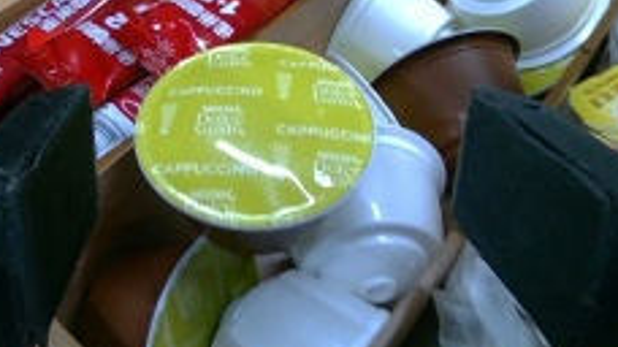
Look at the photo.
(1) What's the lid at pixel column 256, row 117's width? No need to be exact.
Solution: 5 cm
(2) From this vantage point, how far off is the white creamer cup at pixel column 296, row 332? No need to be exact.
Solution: 13 cm
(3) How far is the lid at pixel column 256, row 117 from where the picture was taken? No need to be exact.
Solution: 13 cm
